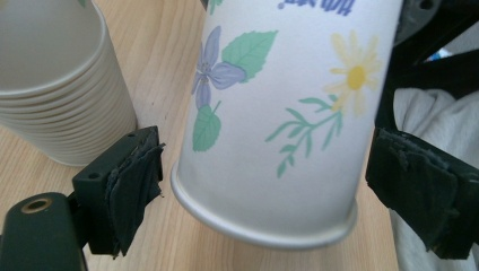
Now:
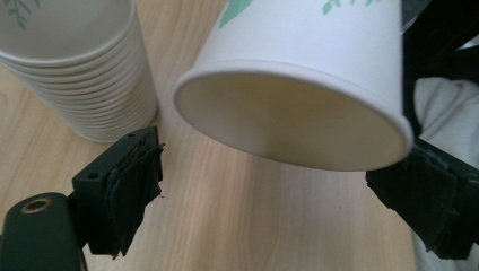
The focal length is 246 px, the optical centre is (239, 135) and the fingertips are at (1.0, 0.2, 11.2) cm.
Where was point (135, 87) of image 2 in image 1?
[111, 108]
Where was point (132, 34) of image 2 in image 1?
[105, 56]
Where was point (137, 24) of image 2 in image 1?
[109, 46]
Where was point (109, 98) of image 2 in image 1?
[83, 123]
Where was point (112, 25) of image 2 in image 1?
[82, 50]
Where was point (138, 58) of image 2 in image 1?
[113, 79]
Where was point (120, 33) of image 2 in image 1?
[92, 57]
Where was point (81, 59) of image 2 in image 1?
[50, 86]
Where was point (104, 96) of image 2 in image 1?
[78, 121]
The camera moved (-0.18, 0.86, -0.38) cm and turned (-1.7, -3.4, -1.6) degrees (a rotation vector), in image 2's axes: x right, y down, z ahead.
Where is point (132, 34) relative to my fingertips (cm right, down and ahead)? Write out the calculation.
In image 1: (105, 56)
Lens distortion: small
With the camera's turn undone = (105, 56) rotated by (1.7, 3.4, 1.6) degrees = (124, 47)
Shift in y = 47 - 34 = 13 px
Pixels from centre = 47 - 135 = -88 px
Depth = (focal length * move down - pixels from centre * move ahead) / shift = (246 * 0.86 - (-88) * (-0.38)) / 13 = (211.56 - 33.44) / 13 = 178.12 / 13 = 13.7 cm
Right of the camera = (x - centre x) * depth / focal length = (132 - 239) * 13.7 / 246 = -6.0 cm
Down from the camera = (y - centre y) * depth / focal length = (34 - 135) * 13.7 / 246 = -5.6 cm
Offset = (right, down, depth) - fingertips = (-6.0, -5.6, 13.7) - (1.0, 0.2, 11.2) = (-7.0, -5.8, 2.5) cm
Is that point where the fingertips would close? no
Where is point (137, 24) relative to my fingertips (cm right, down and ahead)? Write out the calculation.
In image 1: (109, 46)
Lens distortion: small
With the camera's turn undone = (109, 46) rotated by (1.7, 3.4, 1.6) degrees = (128, 37)
Shift in y = 37 - 24 = 13 px
Pixels from centre = 37 - 135 = -98 px
Depth = (focal length * move down - pixels from centre * move ahead) / shift = (246 * 0.86 - (-98) * (-0.38)) / 13 = (211.56 - 37.24) / 13 = 174.32 / 13 = 13.4 cm
Right of the camera = (x - centre x) * depth / focal length = (137 - 239) * 13.4 / 246 = -5.6 cm
Down from the camera = (y - centre y) * depth / focal length = (24 - 135) * 13.4 / 246 = -6.0 cm
Offset = (right, down, depth) - fingertips = (-5.6, -6.0, 13.4) - (1.0, 0.2, 11.2) = (-6.6, -6.2, 2.2) cm
Is that point where the fingertips would close? no
